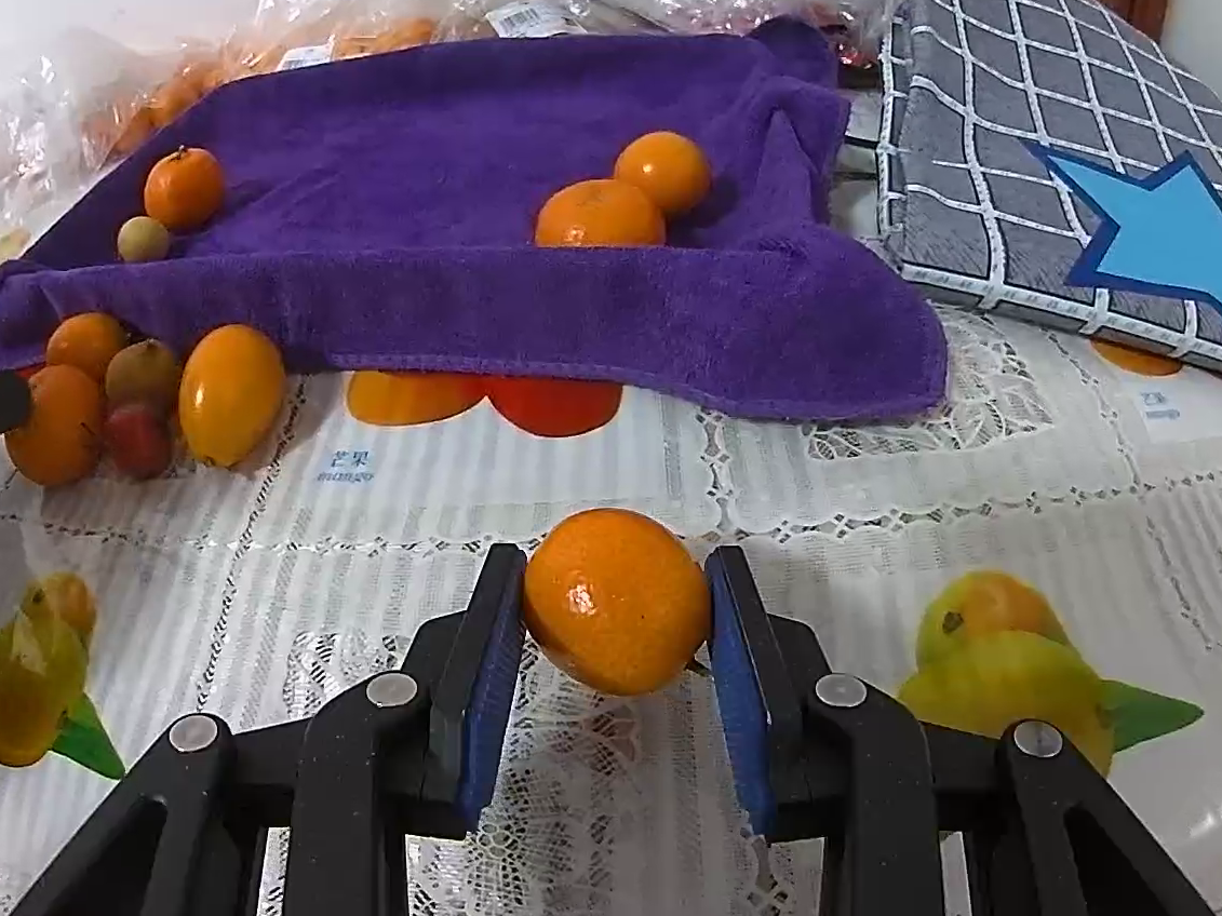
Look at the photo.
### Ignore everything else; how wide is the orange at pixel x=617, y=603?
~31 millimeters

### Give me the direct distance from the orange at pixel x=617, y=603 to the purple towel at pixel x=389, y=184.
~235 millimeters

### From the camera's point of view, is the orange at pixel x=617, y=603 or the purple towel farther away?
the purple towel

